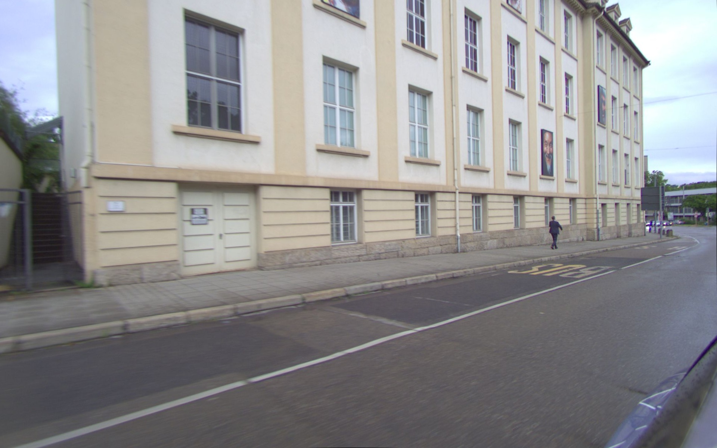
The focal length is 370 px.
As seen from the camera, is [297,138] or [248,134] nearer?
[248,134]

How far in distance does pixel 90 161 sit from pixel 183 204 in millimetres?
2210

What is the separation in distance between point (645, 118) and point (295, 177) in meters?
45.1

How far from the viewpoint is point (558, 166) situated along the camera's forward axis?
2609cm

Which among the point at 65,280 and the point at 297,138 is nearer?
the point at 65,280

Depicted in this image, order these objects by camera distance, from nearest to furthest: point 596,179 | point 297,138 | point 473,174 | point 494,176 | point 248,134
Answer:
point 248,134, point 297,138, point 473,174, point 494,176, point 596,179

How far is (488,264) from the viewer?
12.9 meters

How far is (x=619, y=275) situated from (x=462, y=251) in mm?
7395

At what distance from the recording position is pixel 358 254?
13413mm

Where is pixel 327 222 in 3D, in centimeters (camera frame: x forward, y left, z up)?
(1262, 88, -8)

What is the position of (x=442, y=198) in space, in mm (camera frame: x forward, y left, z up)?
(16897, -4043, 945)

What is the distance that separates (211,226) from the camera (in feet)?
34.0

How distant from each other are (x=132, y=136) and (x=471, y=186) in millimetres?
14659

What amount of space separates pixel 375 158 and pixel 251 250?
19.5 feet

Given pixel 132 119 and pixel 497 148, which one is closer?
pixel 132 119

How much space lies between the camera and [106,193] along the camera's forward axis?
27.8 ft

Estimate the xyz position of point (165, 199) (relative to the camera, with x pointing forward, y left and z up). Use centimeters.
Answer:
(930, 471, 50)

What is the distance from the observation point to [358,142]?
45.8 ft

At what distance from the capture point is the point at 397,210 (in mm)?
14932

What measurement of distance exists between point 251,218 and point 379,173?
17.9 ft

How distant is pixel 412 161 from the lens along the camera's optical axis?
15.7 meters

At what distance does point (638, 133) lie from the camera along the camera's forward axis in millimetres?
39903

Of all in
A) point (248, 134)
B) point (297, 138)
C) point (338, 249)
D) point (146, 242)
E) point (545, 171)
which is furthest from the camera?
point (545, 171)
